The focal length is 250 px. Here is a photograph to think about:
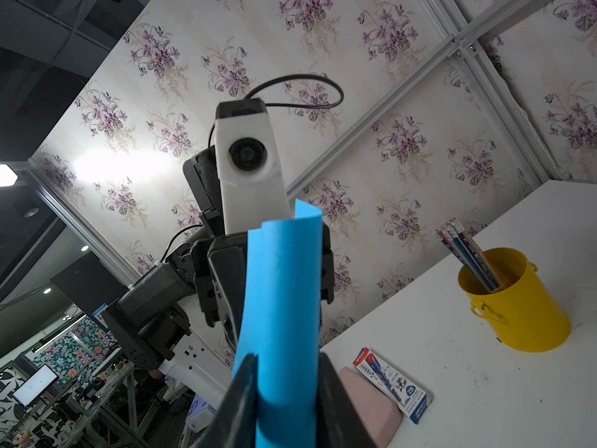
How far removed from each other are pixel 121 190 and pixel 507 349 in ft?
3.010

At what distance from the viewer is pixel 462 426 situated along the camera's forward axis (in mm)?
384

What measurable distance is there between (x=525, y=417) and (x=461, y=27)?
678 mm

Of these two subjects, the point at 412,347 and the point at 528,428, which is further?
the point at 412,347

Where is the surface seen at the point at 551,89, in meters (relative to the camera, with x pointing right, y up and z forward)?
(0.511, 0.256, 0.547)

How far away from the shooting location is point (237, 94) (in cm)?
63.6

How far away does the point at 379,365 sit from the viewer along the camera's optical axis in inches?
21.18

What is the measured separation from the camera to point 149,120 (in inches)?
25.27

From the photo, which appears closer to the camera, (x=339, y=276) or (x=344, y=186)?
(x=344, y=186)

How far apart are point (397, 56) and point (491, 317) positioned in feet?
1.813

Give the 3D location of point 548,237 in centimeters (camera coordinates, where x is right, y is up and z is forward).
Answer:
(48.5, -2.5, 52.7)

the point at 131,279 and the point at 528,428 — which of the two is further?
the point at 131,279

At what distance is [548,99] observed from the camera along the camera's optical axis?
0.564 m

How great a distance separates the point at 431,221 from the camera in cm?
71.6

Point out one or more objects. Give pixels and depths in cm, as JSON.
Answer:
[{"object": "yellow metal bucket", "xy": [513, 306], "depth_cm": 37.3}]

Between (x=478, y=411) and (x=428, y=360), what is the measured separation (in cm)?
11.1

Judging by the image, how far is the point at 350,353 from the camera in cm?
64.4

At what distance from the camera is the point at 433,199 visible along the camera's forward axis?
2.303 feet
